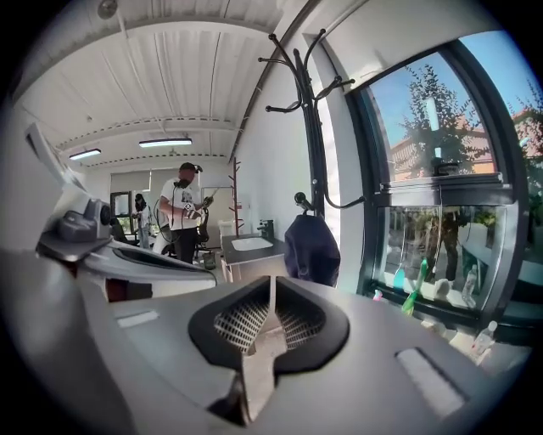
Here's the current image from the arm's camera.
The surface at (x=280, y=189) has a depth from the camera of 1.0 meters.
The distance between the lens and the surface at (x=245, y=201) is 1.9 meters.
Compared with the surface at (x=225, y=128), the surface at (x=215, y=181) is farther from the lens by 1.2 meters.
